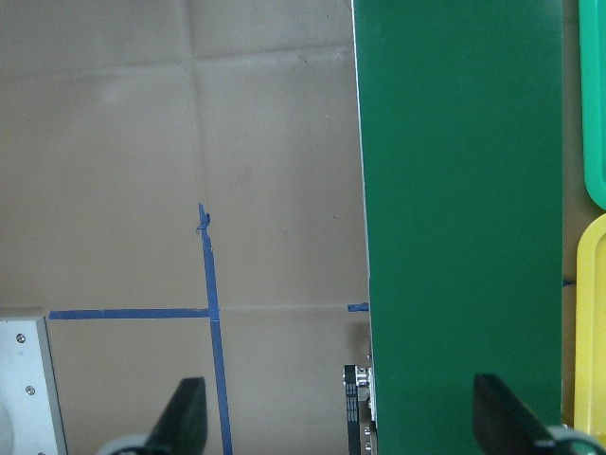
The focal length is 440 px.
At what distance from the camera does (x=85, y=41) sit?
16.72 inches

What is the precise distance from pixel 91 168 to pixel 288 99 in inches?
8.37

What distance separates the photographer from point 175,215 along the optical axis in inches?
17.31

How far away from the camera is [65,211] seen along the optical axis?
45.3 cm

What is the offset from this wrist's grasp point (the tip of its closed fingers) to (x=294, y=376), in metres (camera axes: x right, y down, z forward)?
(-0.025, 0.096, 0.290)

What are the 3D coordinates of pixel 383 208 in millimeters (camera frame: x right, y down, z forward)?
(59, -13, 342)

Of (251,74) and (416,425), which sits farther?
(251,74)

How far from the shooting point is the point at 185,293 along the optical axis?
17.74 inches

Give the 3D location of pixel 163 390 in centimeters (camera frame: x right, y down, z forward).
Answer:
(-15.6, 17.7, 46.9)

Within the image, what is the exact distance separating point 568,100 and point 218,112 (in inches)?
12.39

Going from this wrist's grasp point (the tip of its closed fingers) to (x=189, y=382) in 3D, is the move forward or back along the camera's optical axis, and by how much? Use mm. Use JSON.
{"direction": "back", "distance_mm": 21}

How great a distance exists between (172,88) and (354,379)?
32.2cm

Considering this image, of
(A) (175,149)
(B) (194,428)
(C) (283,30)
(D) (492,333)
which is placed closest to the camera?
(B) (194,428)

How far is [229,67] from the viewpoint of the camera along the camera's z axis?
16.23 inches

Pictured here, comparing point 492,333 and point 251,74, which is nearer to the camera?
point 492,333

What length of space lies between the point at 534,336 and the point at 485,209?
0.356ft

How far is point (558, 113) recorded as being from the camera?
31.8 cm

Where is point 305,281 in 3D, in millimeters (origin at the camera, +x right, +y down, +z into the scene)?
(-3, 56, 434)

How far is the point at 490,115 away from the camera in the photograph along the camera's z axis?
32.4cm

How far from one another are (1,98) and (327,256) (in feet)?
1.208

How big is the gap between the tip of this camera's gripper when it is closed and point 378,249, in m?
0.196

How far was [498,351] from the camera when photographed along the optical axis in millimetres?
349

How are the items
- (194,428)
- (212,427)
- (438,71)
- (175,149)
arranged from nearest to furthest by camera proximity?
1. (194,428)
2. (438,71)
3. (175,149)
4. (212,427)

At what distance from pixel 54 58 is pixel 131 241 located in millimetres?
195

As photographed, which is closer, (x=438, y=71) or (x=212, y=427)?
(x=438, y=71)

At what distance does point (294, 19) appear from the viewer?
399 mm

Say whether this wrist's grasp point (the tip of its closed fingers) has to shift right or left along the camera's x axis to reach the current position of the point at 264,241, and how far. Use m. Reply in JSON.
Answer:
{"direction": "left", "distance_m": 0.054}
